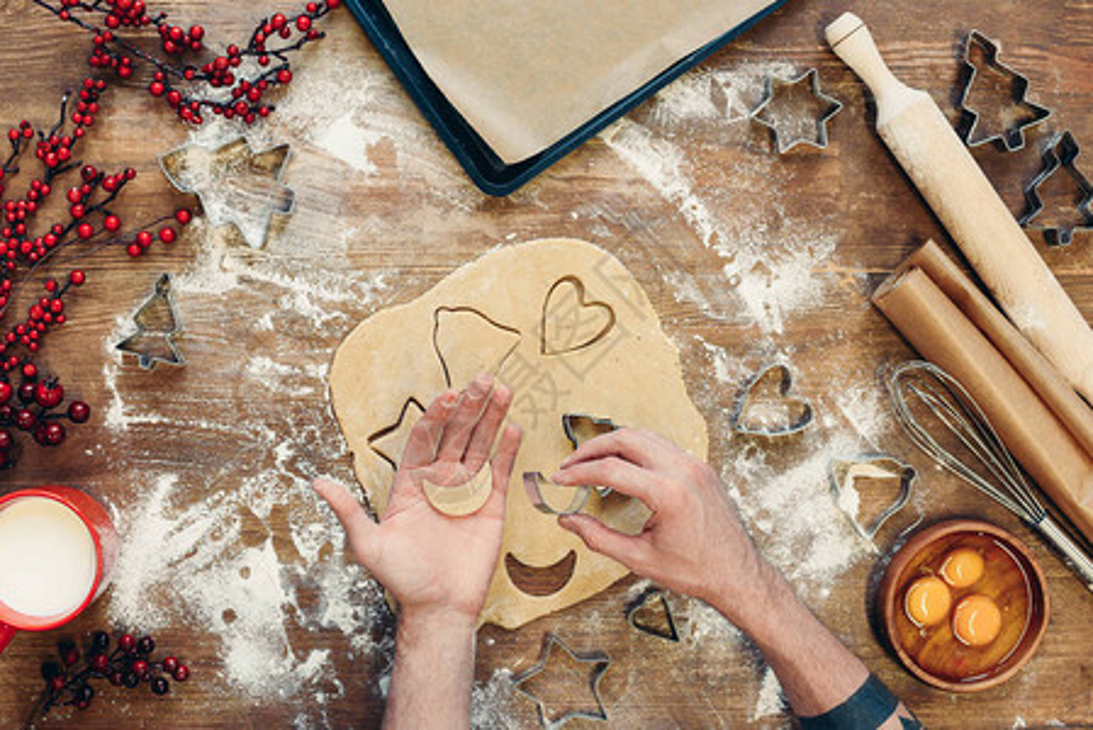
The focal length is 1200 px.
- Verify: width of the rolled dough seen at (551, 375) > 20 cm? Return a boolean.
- true
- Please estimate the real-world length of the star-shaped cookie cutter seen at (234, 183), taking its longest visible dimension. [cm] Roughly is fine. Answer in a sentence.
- It's 11 cm long.
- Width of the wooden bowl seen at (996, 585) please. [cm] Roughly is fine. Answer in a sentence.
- I'd put it at 13 cm.
